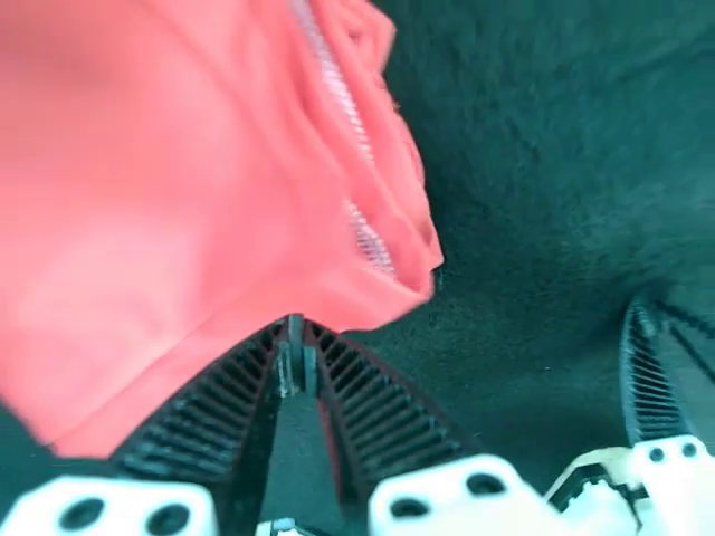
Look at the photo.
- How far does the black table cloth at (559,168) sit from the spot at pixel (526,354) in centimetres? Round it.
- 8 cm.
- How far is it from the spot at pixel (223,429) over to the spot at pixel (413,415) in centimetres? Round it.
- 3 cm.
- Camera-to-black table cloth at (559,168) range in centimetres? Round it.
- 19 cm.
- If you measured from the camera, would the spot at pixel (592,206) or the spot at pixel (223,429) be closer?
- The spot at pixel (223,429).
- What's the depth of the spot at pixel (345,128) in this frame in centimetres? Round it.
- 17 cm.
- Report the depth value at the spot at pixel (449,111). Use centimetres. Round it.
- 18 cm.
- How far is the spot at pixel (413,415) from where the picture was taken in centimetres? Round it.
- 9 cm.
